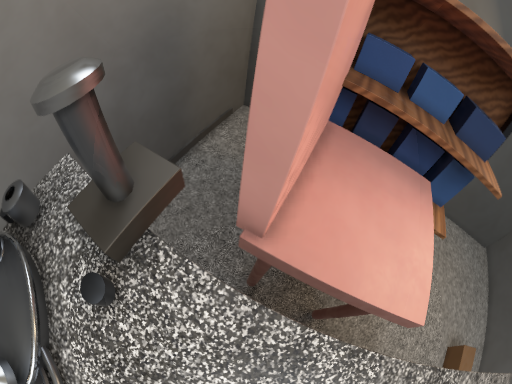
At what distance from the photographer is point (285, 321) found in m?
0.200

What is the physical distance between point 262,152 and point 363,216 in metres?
0.359

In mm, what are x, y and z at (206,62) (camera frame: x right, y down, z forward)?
(-285, -745, 1021)

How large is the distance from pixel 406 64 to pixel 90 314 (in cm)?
85.7

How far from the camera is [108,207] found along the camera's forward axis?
0.205m

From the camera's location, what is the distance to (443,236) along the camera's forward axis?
1.912 ft

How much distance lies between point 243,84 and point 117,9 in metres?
1.228

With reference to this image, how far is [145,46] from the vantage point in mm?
623

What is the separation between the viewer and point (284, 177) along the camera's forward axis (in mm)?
246

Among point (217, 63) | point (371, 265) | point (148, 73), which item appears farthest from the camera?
point (217, 63)

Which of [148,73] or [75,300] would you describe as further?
[148,73]

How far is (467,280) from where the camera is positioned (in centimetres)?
100.6

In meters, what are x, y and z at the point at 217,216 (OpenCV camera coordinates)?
(-0.210, 0.134, 1.121)

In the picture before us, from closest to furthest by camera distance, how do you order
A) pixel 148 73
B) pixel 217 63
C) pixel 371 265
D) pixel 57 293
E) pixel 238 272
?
pixel 57 293
pixel 371 265
pixel 148 73
pixel 238 272
pixel 217 63

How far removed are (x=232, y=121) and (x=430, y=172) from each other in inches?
55.15

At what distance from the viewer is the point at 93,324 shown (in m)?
0.157

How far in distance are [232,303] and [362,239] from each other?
13.74 inches

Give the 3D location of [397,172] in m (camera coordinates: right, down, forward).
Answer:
(0.468, -0.064, 0.580)

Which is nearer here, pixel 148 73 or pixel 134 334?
pixel 134 334

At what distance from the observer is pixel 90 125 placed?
0.429 ft

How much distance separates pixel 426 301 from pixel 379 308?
6.43 inches

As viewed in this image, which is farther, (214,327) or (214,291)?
(214,291)

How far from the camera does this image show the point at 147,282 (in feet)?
0.666
